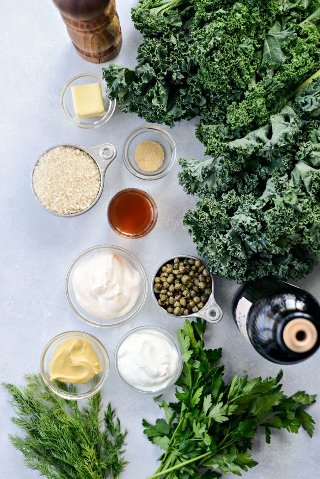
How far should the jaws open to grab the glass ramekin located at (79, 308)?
9.2 centimeters

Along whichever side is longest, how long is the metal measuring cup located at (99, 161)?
10.3 centimeters

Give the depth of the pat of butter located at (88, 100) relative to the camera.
67.7 centimeters

